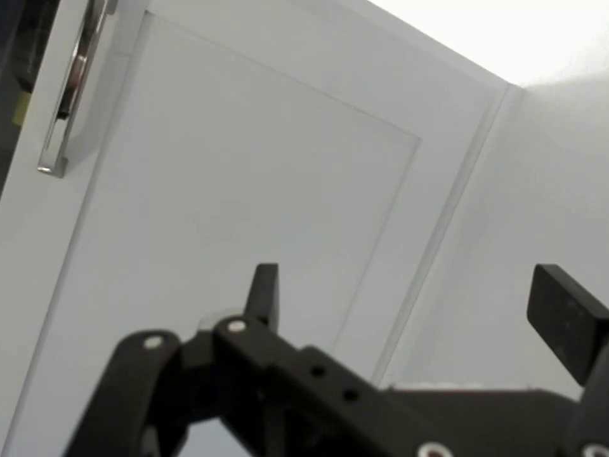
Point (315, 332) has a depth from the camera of 516 millimeters.
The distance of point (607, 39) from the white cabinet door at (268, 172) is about 339 millimeters.
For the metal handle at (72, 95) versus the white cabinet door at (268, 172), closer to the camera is the metal handle.
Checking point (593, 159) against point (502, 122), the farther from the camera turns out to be point (502, 122).
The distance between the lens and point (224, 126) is 419 millimeters.
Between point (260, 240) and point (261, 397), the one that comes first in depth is point (261, 397).
